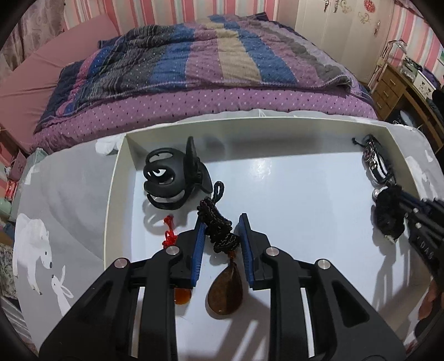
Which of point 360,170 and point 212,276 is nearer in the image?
point 212,276

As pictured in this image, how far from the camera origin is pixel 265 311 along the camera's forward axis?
0.097 metres

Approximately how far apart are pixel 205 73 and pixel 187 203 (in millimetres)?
683

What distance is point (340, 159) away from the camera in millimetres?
163

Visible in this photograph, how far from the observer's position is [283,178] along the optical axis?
15.2cm

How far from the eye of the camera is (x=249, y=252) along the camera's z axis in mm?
77

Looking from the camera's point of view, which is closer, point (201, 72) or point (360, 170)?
point (360, 170)

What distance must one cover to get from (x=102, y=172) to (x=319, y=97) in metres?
0.857

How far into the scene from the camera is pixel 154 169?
0.387 ft

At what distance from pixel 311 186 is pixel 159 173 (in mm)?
135

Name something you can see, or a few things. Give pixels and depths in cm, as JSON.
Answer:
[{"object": "red-corded amber pendant", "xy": [169, 236], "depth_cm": 11.9}, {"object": "striped quilt", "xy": [208, 61], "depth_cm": 68.5}, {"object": "white tray", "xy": [291, 194], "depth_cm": 14.4}]

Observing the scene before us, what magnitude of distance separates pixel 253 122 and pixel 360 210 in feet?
0.478

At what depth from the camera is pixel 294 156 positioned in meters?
0.162

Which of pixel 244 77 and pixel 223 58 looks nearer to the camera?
pixel 244 77

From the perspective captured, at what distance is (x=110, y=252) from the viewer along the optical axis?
0.300ft

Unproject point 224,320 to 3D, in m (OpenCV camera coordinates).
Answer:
(0.002, 0.108, 0.095)

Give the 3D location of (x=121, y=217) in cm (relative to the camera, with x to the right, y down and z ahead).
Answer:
(-7.9, 3.2, 11.6)

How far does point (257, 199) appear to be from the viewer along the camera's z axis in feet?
0.465
